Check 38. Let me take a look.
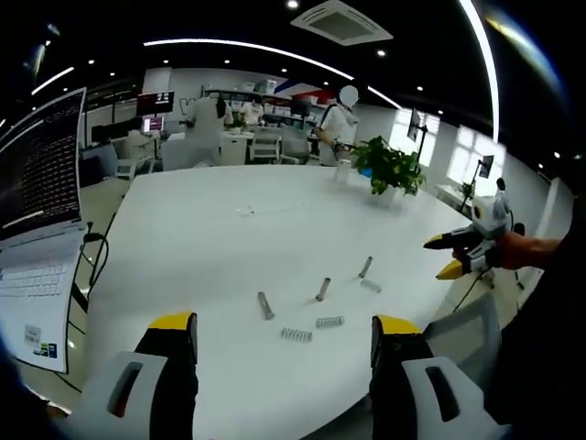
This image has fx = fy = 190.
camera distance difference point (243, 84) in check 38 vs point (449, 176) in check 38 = 68.0 centimetres.
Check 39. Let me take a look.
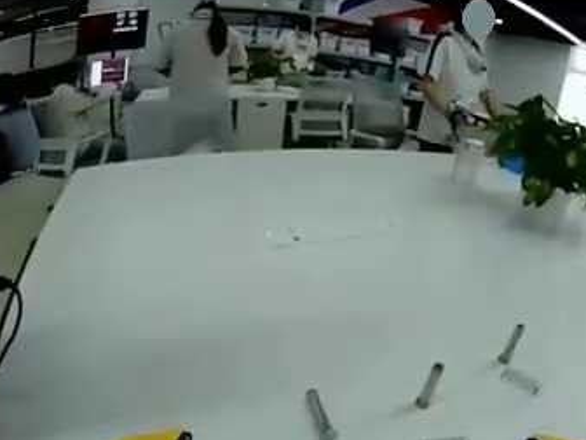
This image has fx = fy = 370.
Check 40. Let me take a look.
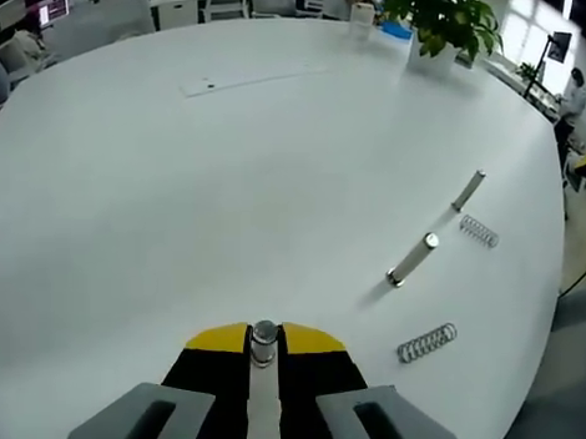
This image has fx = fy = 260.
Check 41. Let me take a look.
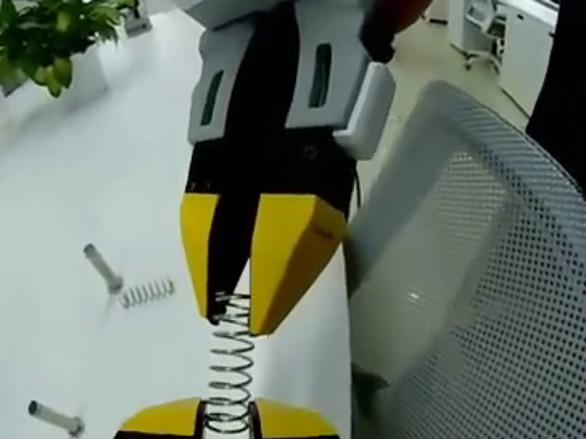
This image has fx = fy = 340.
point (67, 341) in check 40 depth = 12.8 centimetres.
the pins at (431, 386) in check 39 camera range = 31.6 centimetres.
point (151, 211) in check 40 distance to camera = 21.4 centimetres.
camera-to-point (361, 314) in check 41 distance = 32.0 centimetres.
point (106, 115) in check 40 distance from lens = 30.2 centimetres.
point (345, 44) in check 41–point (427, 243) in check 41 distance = 19.5 centimetres.
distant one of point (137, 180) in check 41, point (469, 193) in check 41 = Point (137, 180) in check 41.
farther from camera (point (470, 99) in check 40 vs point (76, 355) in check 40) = Point (470, 99) in check 40.
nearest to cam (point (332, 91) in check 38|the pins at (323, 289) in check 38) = The pins at (323, 289) in check 38.
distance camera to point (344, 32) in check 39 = 554.7 centimetres.
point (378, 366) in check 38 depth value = 6.6 centimetres.
